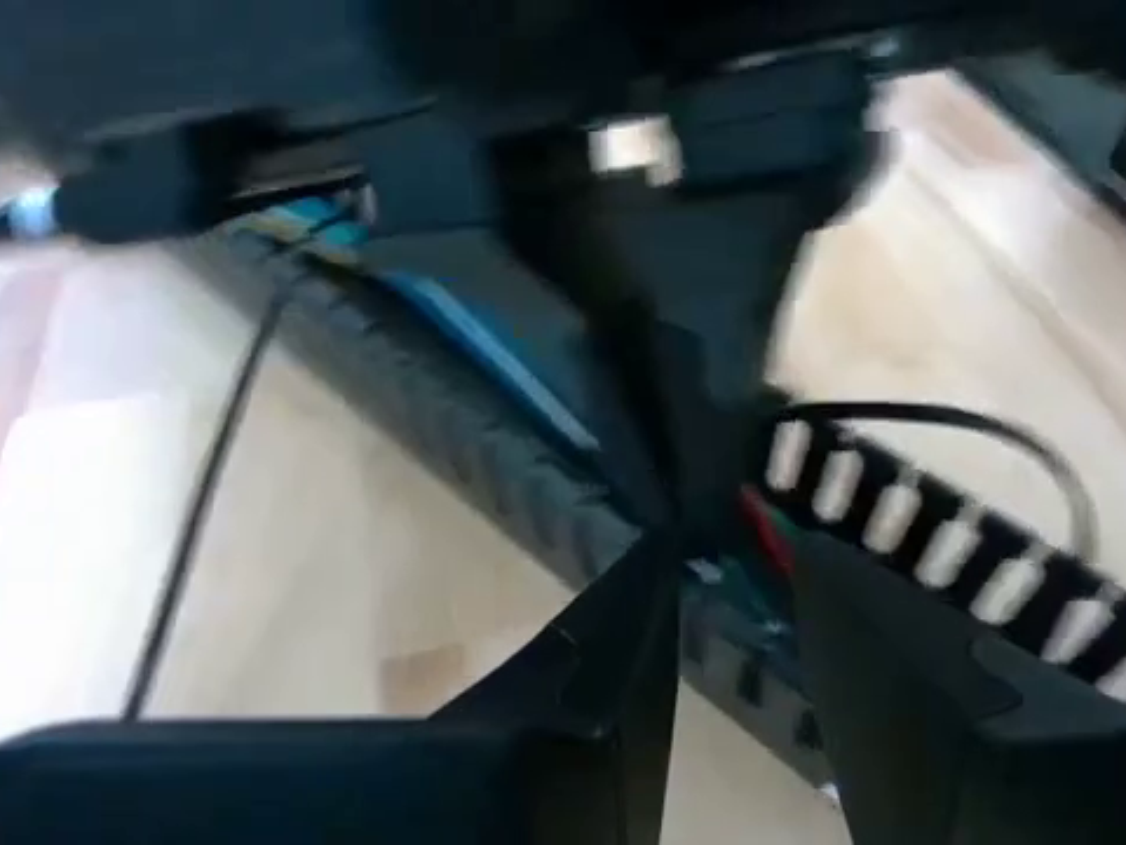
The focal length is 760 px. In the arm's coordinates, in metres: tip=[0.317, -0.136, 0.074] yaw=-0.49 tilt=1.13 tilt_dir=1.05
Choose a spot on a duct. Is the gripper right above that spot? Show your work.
Duct: at (946, 552)
Going straight down, the gripper lands at: (699, 769)
Gap right in the picture: about 0.046 m
Gap up in the picture: about 0.024 m
Picture right, in the arm's axes = (cos(yaw), sin(yaw)) = (cos(-0.49), sin(-0.49)) = (0.882, -0.471)
Picture up, in the arm's axes = (-sin(yaw), cos(yaw)) = (0.471, 0.882)
Move = gap right * picture right + gap up * picture up = 0.046 * (0.882, -0.471) + 0.024 * (0.471, 0.882) = (0.052, 0.000) m
New position = tip + move = (0.317, -0.136) + (0.052, 0.000) = (0.369, -0.136) m
Distance to move = sqrt(0.052^2 + 0.000^2) = 0.052 m
Lined up (within 0.02 m)? 0.052 >= 0.02, so no
